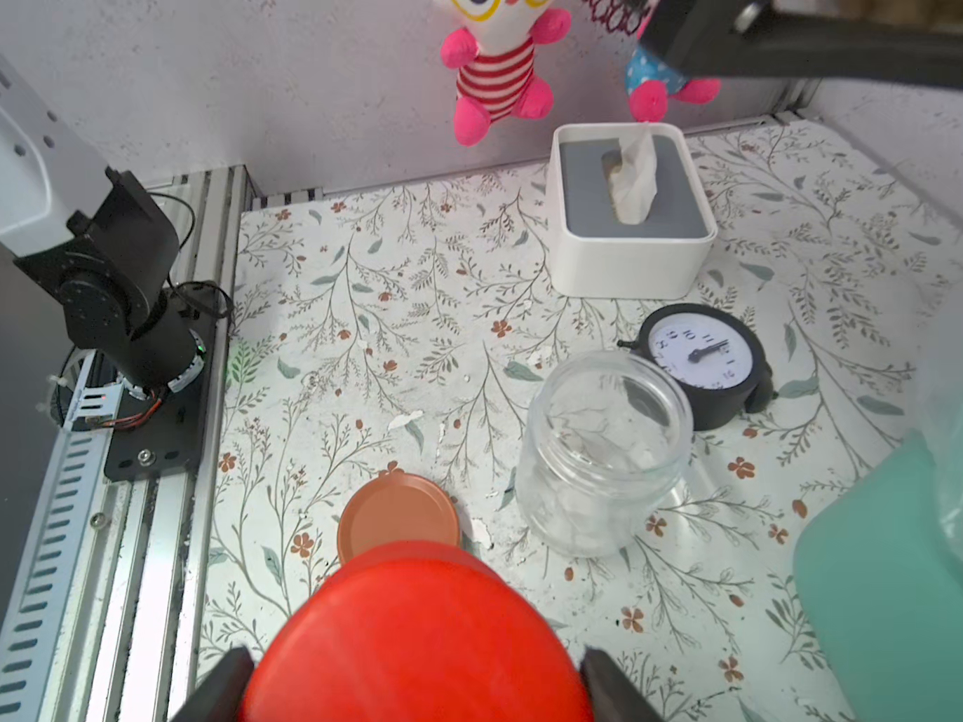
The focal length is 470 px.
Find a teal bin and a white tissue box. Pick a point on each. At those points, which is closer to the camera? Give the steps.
Teal bin: at (915, 620), depth ≈ 20.2 cm
White tissue box: at (611, 258), depth ≈ 40.0 cm
Compare the depths: 20.2 < 40.0
Closer to the camera: teal bin
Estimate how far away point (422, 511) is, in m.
0.316
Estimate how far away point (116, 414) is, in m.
0.397
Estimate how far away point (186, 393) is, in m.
0.395
